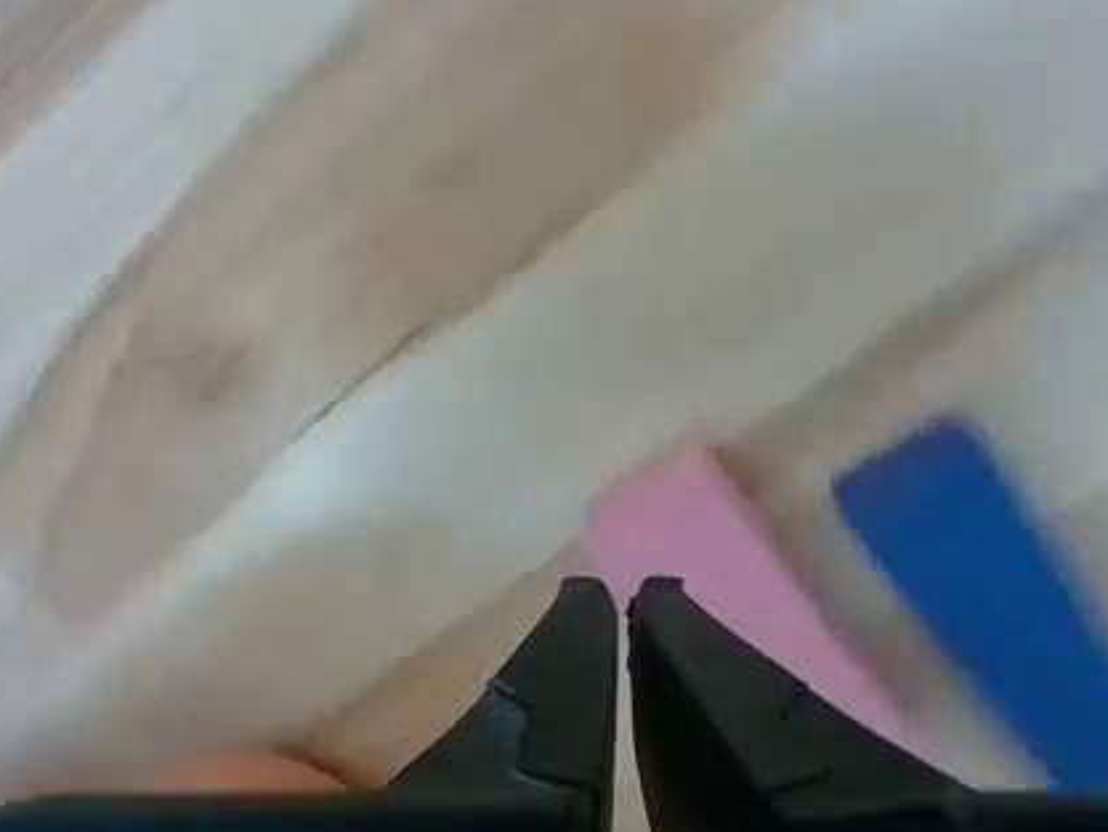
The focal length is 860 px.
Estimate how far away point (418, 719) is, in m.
0.18
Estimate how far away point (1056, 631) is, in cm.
14.4
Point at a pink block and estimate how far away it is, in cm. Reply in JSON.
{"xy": [676, 524], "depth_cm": 14.6}
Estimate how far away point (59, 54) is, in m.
0.12
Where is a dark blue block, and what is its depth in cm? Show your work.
Location: (936, 517)
Edges: (948, 656), (1067, 575)
Apparent size = √((1067 − 948)² + (656 − 575)²) = 144 px
True size ≈ 2.3 cm
Depth = focal length × true size / apparent size = 860 × 2.3 / 144 = 13.7 cm
